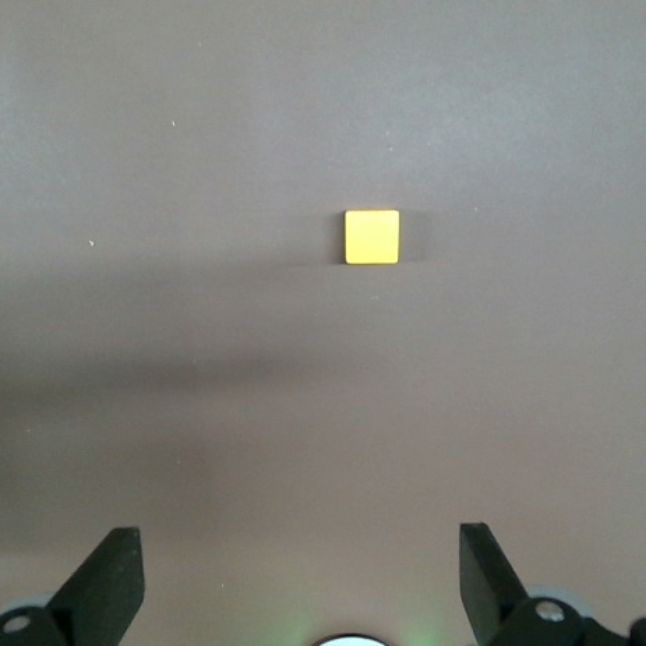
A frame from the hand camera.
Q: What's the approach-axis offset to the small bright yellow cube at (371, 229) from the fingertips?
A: Around 37.6 centimetres to go.
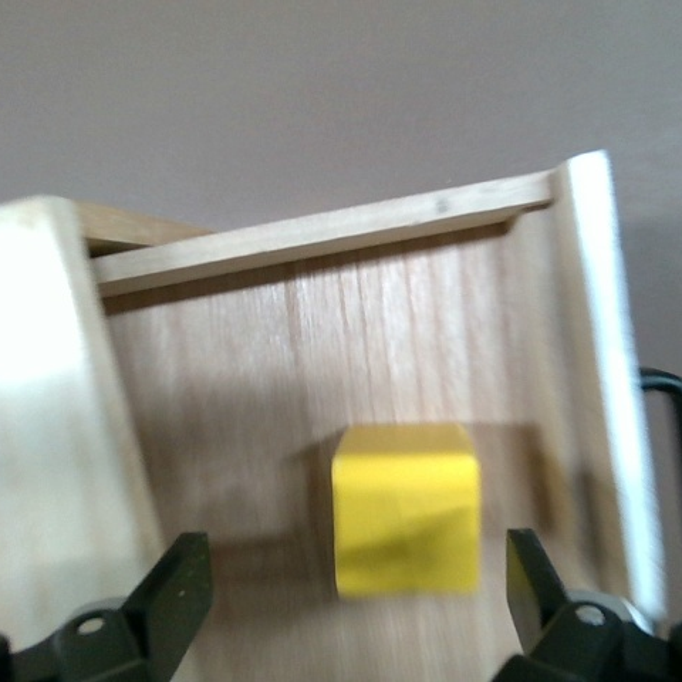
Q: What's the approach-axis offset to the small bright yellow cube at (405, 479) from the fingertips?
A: Around 0.7 centimetres to go.
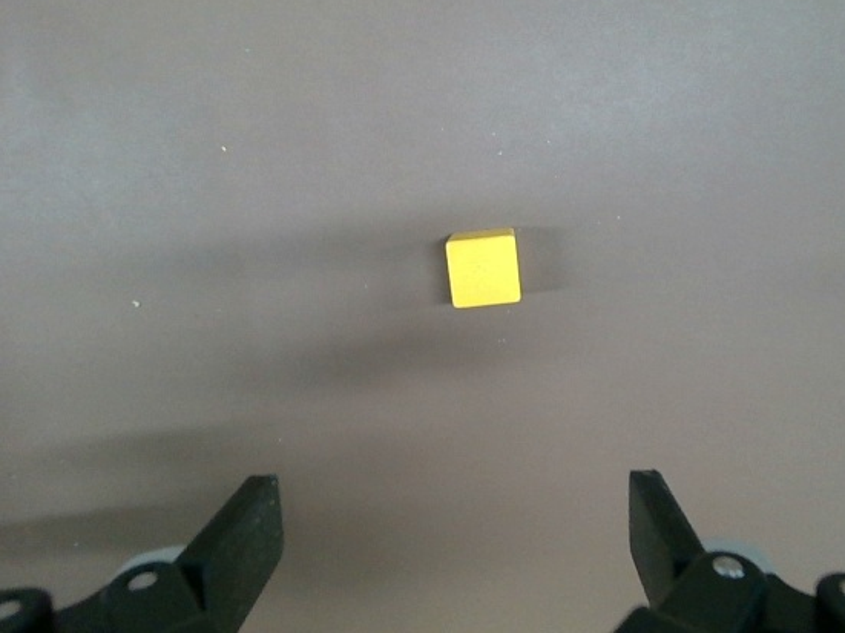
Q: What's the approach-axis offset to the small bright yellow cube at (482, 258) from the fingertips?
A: Around 28.2 centimetres to go.
